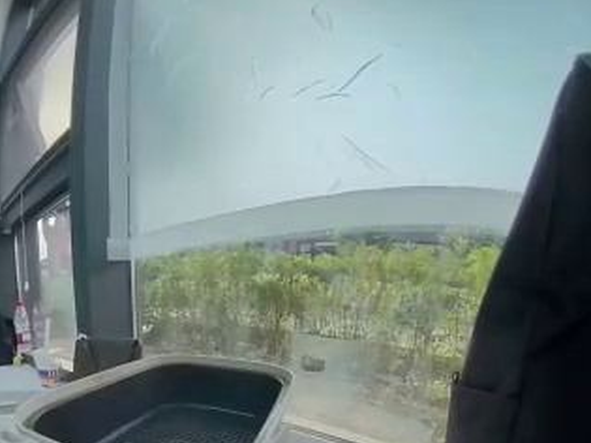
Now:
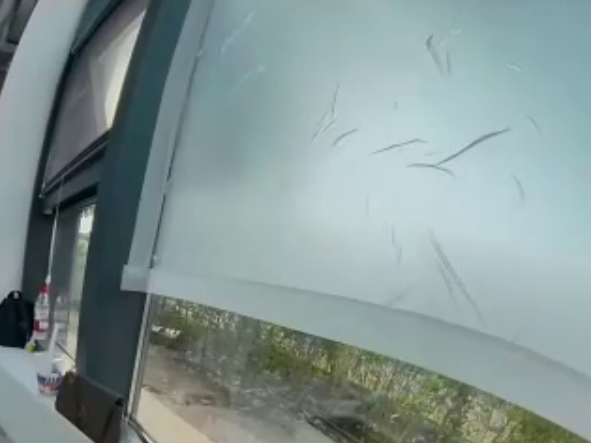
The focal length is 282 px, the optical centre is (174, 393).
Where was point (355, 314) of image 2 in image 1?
[308, 208]
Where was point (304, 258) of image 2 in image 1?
[259, 183]
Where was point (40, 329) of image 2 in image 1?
[24, 341]
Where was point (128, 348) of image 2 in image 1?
[125, 307]
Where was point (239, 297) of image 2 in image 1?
[215, 231]
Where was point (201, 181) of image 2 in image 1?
[158, 155]
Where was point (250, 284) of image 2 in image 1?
[221, 217]
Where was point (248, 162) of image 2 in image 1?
[195, 130]
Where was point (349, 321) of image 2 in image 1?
[306, 215]
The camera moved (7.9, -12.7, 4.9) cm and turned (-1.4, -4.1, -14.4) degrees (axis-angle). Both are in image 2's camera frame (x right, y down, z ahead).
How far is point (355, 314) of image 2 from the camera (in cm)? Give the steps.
Match in image 1: (308, 208)
Lens distortion: too large to triangulate
Depth ~ 26.8 cm
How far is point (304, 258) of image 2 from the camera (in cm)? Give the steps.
Match in image 1: (259, 183)
Lens distortion: too large to triangulate
Depth ~ 30.5 cm
